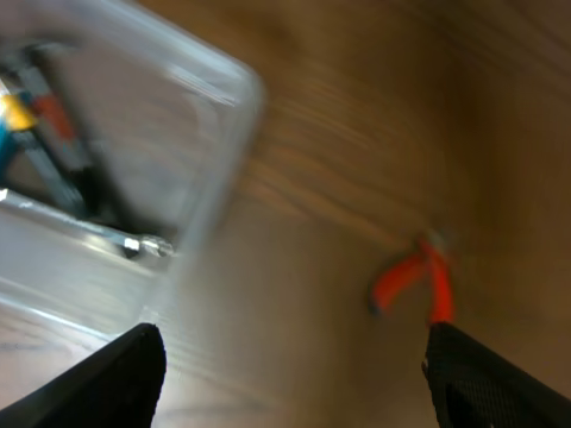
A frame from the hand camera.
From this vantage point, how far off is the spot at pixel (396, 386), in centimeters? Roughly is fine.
It's 38 cm away.
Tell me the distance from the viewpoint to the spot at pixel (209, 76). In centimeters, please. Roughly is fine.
Its depth is about 31 cm.
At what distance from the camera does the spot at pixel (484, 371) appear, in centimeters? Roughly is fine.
Its depth is about 7 cm.
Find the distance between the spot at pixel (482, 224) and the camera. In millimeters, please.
367 mm.
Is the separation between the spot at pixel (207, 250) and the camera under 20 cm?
No.
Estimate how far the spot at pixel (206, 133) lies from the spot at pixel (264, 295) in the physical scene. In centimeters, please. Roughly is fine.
15 cm or so.
